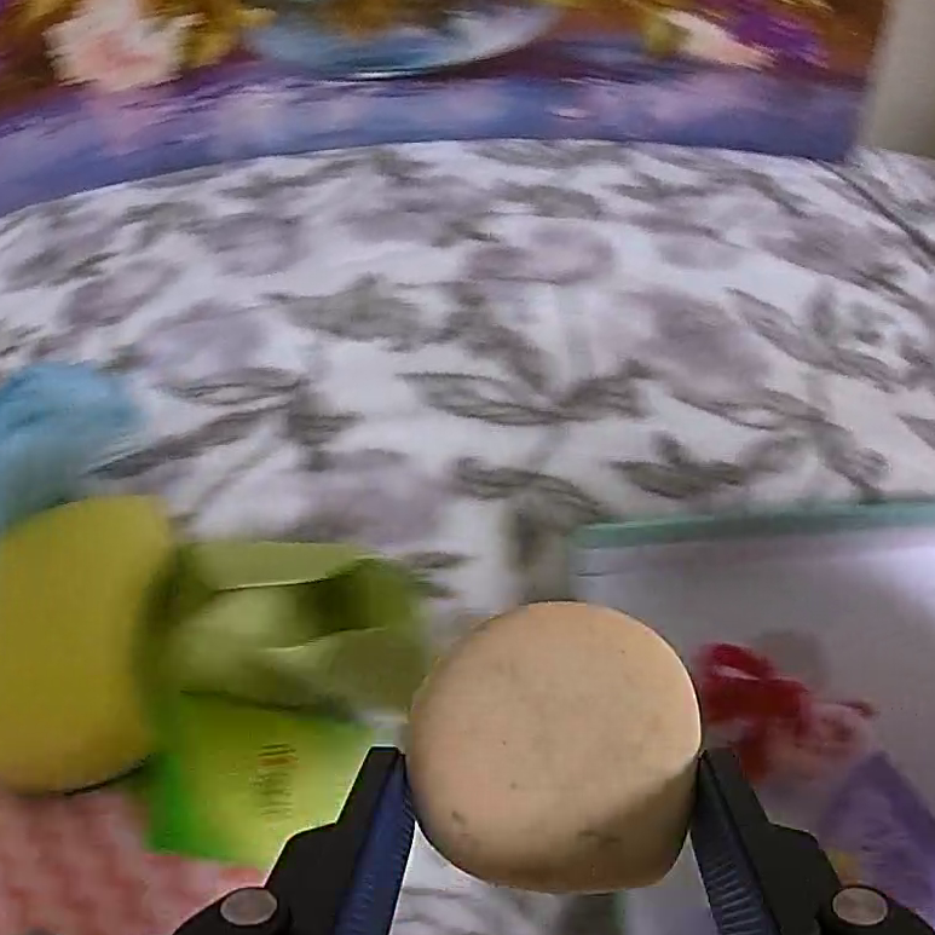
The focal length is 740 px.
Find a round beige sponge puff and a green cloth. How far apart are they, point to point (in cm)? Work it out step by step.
Round beige sponge puff: at (558, 745), depth: about 10.9 cm
Green cloth: at (295, 630), depth: about 17.3 cm
Gap in the image plane: about 6.3 cm
Depth gap = 17.3 - 10.9 = 6.4 cm
Total distance = sqrt(gap in the image plane^2 + depth gap^2) = sqrt(6.3^2 + 6.4^2) = 9.0 cm
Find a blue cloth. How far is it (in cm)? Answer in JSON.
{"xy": [47, 437], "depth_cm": 20.9}
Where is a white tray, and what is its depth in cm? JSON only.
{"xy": [852, 521], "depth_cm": 24.5}
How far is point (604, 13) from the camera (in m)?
0.312
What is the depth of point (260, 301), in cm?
30.4
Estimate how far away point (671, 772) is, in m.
0.110
